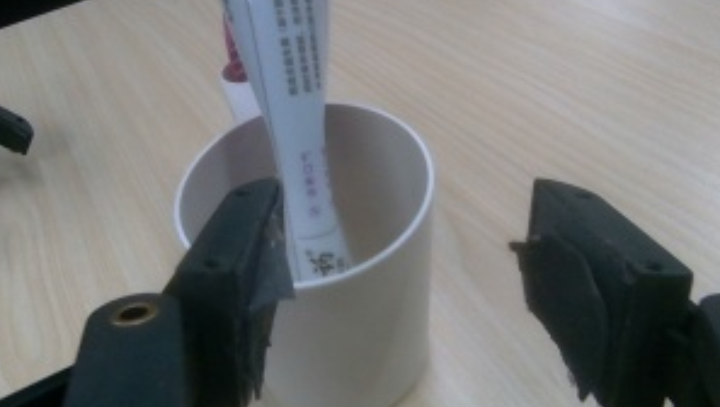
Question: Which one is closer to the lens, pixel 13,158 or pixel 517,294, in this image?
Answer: pixel 517,294

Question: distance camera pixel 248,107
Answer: 187 mm

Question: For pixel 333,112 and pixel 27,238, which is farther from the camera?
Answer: pixel 27,238

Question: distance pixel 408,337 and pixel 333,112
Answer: 80 mm

